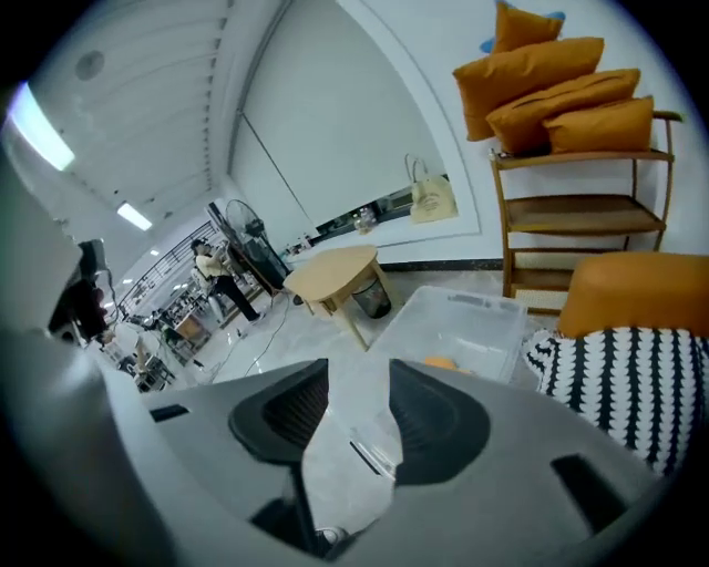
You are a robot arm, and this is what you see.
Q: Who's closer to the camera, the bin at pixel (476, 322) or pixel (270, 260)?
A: bin at pixel (476, 322)
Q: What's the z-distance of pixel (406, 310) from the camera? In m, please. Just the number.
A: 0.653
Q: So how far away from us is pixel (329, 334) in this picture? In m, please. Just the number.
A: 1.256
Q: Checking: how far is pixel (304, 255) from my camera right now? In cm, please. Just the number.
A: 234.6
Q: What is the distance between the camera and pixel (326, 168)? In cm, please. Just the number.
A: 128.3
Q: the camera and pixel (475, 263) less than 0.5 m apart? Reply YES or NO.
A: NO
